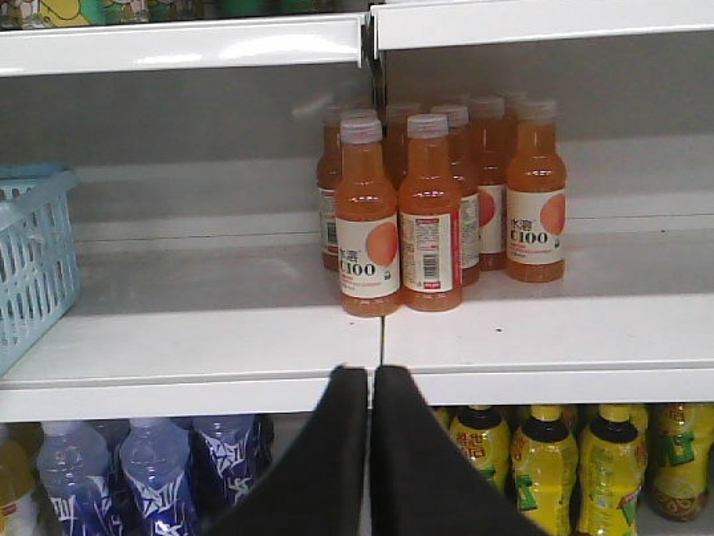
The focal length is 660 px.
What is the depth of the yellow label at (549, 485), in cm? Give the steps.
Physical span: about 5.7 cm
Edges: (515, 482), (572, 487)
Span in pixels = sqrt((572 - 515)^2 + (487 - 482)^2) = 57 px
Distance = focal length * physical span / span in pixels = 660 * 5.7 / 57 = 66.0 cm
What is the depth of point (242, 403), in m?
0.578
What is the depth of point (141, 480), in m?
0.694
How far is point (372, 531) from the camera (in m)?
0.106
